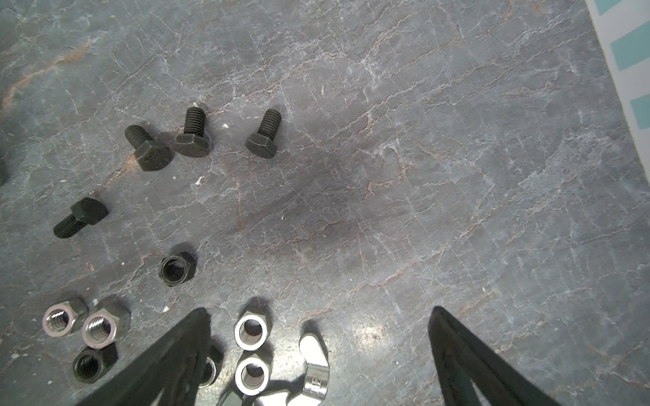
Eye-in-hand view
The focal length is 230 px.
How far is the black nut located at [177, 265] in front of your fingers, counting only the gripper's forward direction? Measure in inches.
2.8in
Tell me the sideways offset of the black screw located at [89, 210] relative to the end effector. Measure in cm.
16.5cm to the left
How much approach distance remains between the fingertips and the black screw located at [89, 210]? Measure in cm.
8.3cm
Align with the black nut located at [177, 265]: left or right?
left
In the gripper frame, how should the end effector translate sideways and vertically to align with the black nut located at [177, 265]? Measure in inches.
4.2in to the left, then 1.4in down
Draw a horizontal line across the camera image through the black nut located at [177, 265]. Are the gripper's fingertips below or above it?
below
